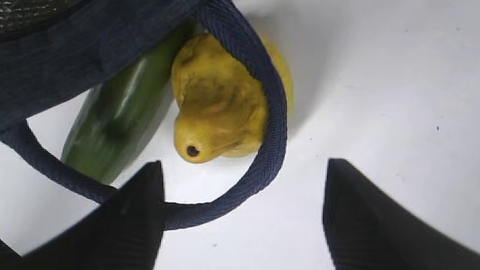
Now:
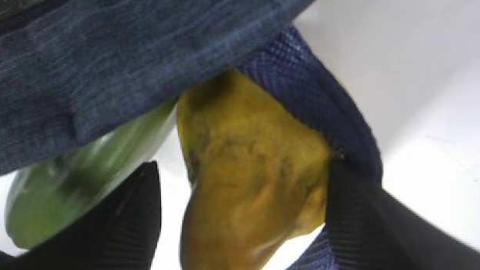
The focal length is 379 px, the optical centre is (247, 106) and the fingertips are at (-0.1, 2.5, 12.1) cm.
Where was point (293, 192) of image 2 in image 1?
[241, 105]
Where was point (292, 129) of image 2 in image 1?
[239, 71]
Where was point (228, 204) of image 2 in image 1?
[200, 108]
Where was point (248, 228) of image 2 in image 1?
[212, 119]
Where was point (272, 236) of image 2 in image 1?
[228, 126]
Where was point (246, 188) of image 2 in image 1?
[211, 101]
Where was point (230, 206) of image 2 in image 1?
[201, 109]
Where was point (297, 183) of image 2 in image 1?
[244, 101]
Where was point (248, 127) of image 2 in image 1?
[212, 70]
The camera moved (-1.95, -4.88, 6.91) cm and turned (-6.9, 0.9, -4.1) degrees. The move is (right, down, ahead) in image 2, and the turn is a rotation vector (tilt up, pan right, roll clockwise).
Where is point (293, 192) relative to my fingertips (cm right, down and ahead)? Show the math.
In image 1: (241, 105)
Lens distortion: small
Corrected for the turn = (241, 105) rotated by (6.9, -0.9, 4.1) degrees = (237, 59)
Shift in y = 59 - 192 = -133 px
Pixels from centre = 59 - 106 = -47 px
Depth = (focal length · move down - pixels from centre · move ahead) / shift = (379 · (-4.88) - (-47) · 6.91) / (-133) = (-1849.52 - (-324.77)) / (-133) = -1524.75 / (-133) = 11.5 cm
Right of the camera = (x - centre x) · depth / focal length = (293 - 247) · 11.5 / 379 = 1.4 cm
Down from the camera = (y - centre y) · depth / focal length = (192 - 106) · 11.5 / 379 = 2.6 cm
From the fingertips = (right, down, depth) - fingertips = (1.4, 2.6, 11.5) - (-0.1, 2.5, 12.1) = (1.5, 0.1, -0.6) cm
Between the fingers? yes
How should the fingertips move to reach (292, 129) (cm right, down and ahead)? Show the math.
In image 1: (239, 71)
Lens distortion: small
Corrected for the turn = (239, 71) rotated by (6.9, -0.9, 4.1) degrees = (237, 24)
Shift in y = 24 - 129 = -105 px
Pixels from centre = 24 - 106 = -82 px
Depth = (focal length · move down - pixels from centre · move ahead) / shift = (379 · (-4.88) - (-82) · 6.91) / (-105) = (-1849.52 - (-566.62)) / (-105) = -1282.9 / (-105) = 12.2 cm
Right of the camera = (x - centre x) · depth / focal length = (292 - 247) · 12.2 / 379 = 1.4 cm
Down from the camera = (y - centre y) · depth / focal length = (129 - 106) · 12.2 / 379 = 0.7 cm
From the fingertips = (right, down, depth) - fingertips = (1.4, 0.7, 12.2) - (-0.1, 2.5, 12.1) = (1.5, -1.8, 0.1) cm
Between the fingers? maybe
